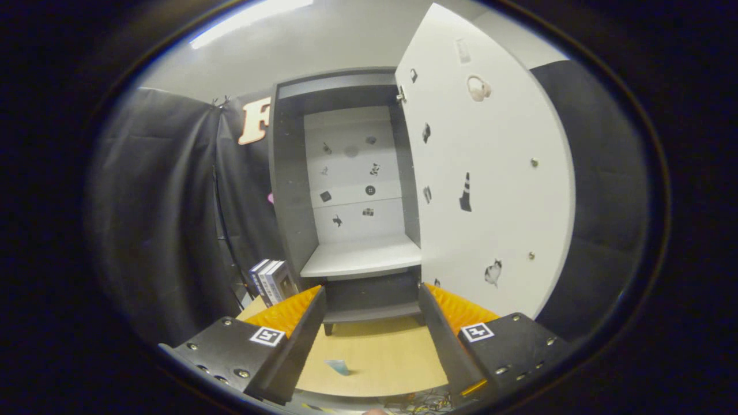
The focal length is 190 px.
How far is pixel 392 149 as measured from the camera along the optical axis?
700mm

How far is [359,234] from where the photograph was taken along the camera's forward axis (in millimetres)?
728

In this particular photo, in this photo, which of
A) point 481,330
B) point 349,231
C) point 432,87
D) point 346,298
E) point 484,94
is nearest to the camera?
point 481,330

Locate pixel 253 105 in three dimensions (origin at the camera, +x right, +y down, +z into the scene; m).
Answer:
(-0.658, -0.691, 0.701)

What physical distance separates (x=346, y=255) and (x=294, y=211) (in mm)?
218

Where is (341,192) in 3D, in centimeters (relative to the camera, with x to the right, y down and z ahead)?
(-12.2, -9.9, 70.1)

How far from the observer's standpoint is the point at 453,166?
0.248m

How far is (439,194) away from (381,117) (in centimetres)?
55.6

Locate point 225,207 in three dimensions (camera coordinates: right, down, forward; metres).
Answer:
(-0.776, -0.047, 0.771)

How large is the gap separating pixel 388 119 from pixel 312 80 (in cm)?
37.3

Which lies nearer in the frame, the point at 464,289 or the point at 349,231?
the point at 464,289

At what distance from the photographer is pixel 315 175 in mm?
683

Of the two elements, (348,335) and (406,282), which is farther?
(406,282)

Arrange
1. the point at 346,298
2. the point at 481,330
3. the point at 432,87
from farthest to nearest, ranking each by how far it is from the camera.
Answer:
the point at 346,298 → the point at 432,87 → the point at 481,330

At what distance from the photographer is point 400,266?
18.29 inches

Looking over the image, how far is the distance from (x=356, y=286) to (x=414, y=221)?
0.359m

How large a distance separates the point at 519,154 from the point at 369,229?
63.7 centimetres

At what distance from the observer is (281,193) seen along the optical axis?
416 millimetres

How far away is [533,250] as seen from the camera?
0.119m

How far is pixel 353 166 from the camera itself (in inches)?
27.35

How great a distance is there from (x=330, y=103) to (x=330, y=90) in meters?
0.139

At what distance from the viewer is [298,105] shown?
50.3 centimetres

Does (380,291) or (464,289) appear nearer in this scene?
(464,289)
